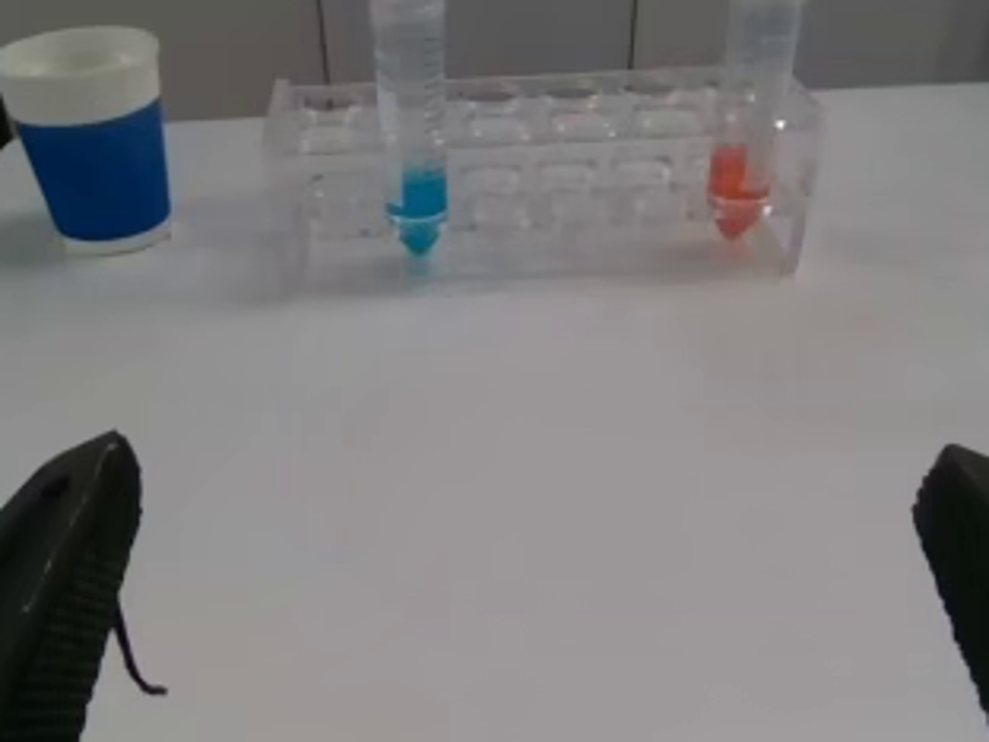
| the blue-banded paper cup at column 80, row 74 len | 107 mm |
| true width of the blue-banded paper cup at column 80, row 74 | 64 mm |
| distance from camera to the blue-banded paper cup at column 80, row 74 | 449 mm |
